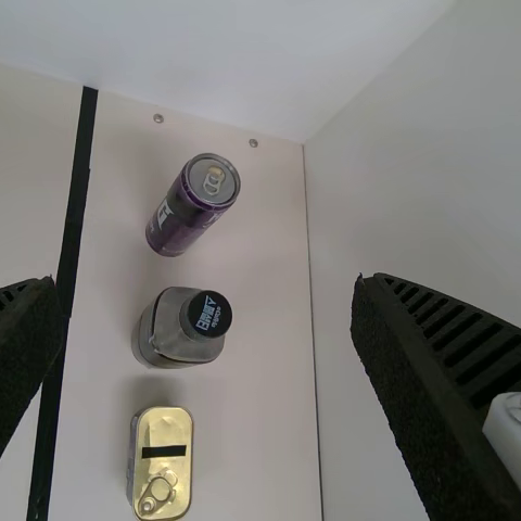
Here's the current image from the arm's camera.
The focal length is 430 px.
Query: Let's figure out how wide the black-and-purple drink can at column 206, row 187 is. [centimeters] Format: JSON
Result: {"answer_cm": 5.2}
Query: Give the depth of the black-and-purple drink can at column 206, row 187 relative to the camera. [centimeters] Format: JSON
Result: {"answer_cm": 38.9}
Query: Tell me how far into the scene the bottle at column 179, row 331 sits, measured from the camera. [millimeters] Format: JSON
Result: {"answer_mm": 350}
